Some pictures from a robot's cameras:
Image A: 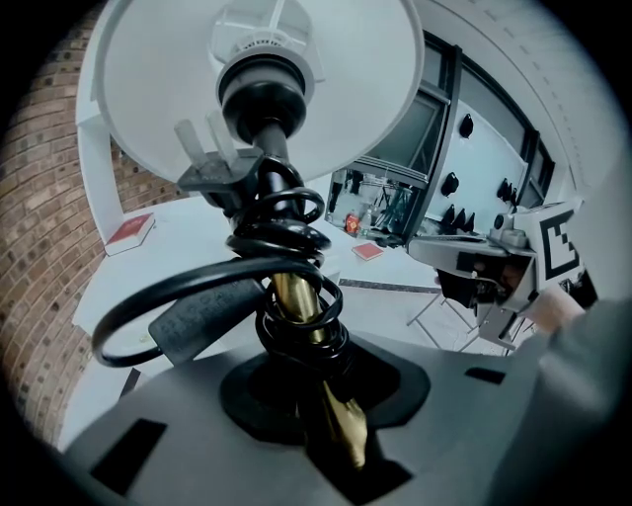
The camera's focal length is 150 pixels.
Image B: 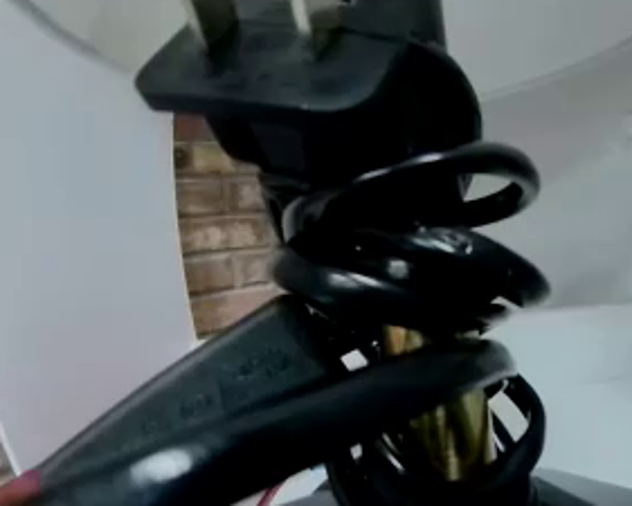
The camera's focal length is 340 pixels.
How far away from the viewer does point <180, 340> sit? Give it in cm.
40.6

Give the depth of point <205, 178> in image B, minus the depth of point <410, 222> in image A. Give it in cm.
-77.8

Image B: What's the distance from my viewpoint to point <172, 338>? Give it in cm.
39.4

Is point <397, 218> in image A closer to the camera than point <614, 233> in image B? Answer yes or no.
No.

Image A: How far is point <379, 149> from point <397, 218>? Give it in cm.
73.6

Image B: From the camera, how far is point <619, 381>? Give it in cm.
21.2

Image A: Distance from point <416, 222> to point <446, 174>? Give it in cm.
58.6

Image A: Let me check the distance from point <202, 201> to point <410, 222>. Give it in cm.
168.5

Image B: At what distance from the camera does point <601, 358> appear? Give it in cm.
22.8

